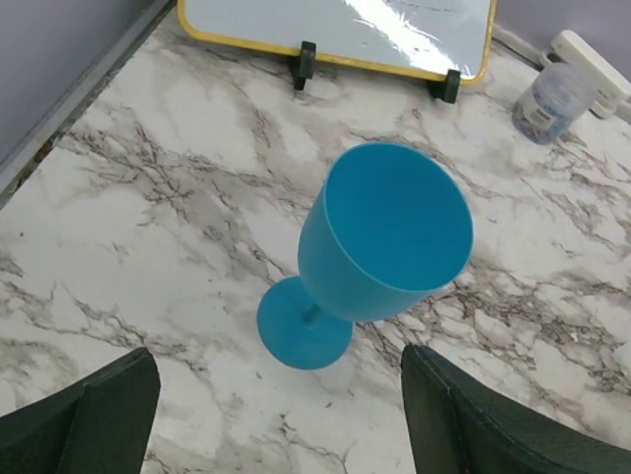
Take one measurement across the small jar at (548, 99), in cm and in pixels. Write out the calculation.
Physical size ≈ 5.4 cm
Opposite edges: (533, 84), (571, 122)
Size in the image = √((571 - 533)² + (122 - 84)²) = 54 px
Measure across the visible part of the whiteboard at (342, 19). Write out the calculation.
Physical size ≈ 29.5 cm
Opposite edges: (179, 19), (492, 19)
Size in the image = 492 - 179 = 313 px
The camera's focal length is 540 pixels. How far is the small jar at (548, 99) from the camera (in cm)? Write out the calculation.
Depth = focal length · physical size / size in the image = 540 · 5.4 / 54 = 54.0 cm
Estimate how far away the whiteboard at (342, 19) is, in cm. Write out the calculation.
Depth = focal length · physical size / size in the image = 540 · 29.5 / 313 = 50.9 cm
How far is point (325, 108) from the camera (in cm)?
49.4
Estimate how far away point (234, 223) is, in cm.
42.4
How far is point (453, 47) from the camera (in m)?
0.510
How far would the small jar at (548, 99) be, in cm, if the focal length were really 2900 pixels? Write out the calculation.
Depth = focal length · physical size / size in the image = 2900 · 5.4 / 54 = 290.0 cm
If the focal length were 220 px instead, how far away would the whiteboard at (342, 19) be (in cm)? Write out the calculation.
Depth = focal length · physical size / size in the image = 220 · 29.5 / 313 = 20.7 cm
